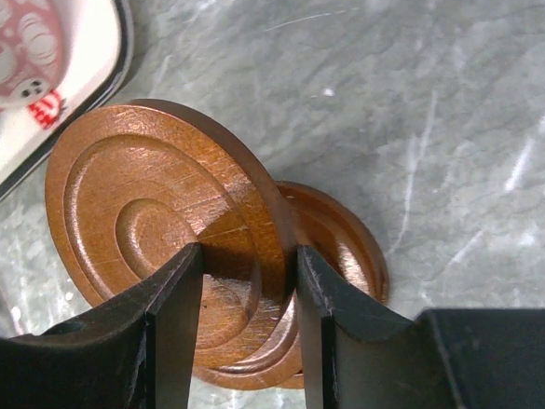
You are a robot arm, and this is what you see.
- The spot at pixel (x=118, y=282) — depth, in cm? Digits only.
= 16.9
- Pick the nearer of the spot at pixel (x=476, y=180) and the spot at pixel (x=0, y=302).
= spot at pixel (x=476, y=180)
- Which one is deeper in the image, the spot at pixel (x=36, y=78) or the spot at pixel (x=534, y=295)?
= spot at pixel (x=36, y=78)
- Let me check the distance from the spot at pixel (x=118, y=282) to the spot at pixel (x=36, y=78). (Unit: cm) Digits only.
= 15.9
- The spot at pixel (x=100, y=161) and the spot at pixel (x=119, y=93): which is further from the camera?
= spot at pixel (x=119, y=93)
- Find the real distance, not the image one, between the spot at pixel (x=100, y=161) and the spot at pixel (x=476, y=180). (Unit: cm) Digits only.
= 16.9
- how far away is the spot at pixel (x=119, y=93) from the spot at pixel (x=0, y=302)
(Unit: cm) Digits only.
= 24.9
